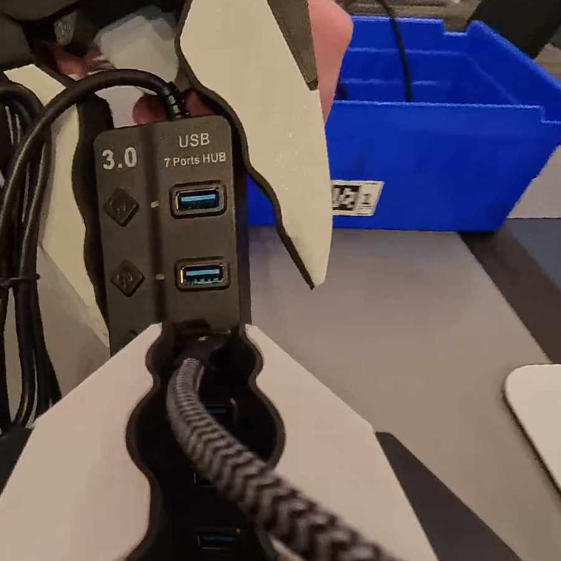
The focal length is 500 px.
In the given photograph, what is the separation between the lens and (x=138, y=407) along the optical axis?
0.09 metres

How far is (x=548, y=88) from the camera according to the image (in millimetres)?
442

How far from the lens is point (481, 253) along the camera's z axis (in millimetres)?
442

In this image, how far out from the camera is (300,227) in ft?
0.53

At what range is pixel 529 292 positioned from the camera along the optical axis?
0.41m

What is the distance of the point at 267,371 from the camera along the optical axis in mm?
110
